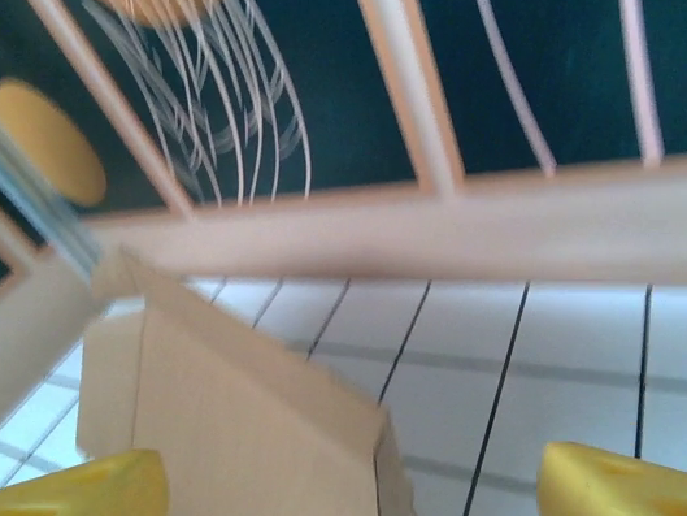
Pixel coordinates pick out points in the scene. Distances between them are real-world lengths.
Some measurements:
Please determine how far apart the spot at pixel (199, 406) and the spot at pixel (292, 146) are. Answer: roughly 11 inches
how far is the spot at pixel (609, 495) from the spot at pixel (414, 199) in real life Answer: roughly 17 inches
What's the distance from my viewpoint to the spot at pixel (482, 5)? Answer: roughly 14 inches
